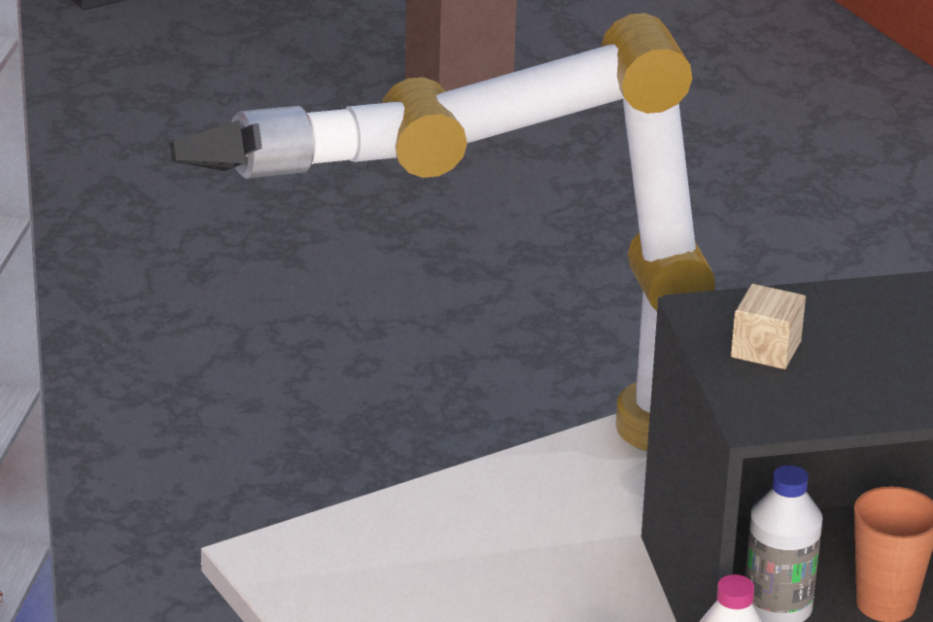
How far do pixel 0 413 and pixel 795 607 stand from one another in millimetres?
1050

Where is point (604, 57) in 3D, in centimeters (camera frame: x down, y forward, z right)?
(-22.6, 269.1, 12.3)

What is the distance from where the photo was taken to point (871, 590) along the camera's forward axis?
2.659 meters

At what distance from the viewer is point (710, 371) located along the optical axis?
2.552 m

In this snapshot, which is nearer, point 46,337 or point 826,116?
point 46,337

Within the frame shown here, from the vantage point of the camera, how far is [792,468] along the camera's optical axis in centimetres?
262.3

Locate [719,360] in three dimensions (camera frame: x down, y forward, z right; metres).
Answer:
(0.042, 2.567, 0.216)

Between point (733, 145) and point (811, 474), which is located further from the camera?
point (733, 145)

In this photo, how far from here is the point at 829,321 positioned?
262.3 cm

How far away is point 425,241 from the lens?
14.782ft

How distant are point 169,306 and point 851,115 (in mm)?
1219

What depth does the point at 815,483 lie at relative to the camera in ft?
9.179

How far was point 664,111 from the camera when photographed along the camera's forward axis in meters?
2.698

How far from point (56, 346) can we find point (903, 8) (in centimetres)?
163.0

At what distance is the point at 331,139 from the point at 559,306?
5.625ft

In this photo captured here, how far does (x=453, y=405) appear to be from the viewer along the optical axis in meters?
4.143

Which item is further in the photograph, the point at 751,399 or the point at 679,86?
the point at 679,86
